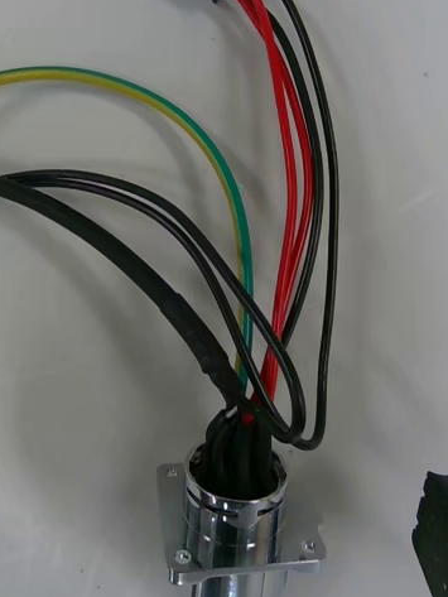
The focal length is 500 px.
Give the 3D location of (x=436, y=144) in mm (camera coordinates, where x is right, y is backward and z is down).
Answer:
(57, -130, -41)

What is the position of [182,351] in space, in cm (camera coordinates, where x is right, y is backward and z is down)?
(-1.1, -13.2, 1.4)

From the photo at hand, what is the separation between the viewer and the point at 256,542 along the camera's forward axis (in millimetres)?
100

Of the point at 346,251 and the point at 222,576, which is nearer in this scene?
the point at 222,576

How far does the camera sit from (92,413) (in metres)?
0.13

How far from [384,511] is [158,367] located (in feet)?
0.23

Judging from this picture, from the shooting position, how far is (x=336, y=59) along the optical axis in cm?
13.1

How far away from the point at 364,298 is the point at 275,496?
56mm

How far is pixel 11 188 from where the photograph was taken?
0.12 m

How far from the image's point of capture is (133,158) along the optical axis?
13.3 cm

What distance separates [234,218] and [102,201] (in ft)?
0.12

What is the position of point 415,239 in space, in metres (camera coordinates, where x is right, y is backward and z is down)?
(0.050, -0.130, -0.016)

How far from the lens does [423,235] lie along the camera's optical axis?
0.428 feet

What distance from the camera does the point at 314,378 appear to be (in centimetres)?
13.1

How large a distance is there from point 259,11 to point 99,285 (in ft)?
0.28

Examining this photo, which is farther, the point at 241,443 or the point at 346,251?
the point at 346,251

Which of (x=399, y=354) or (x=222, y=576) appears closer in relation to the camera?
(x=222, y=576)

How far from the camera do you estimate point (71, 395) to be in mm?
132

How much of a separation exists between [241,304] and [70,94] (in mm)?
76

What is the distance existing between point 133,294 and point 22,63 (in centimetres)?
7.3

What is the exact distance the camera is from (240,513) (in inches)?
3.87
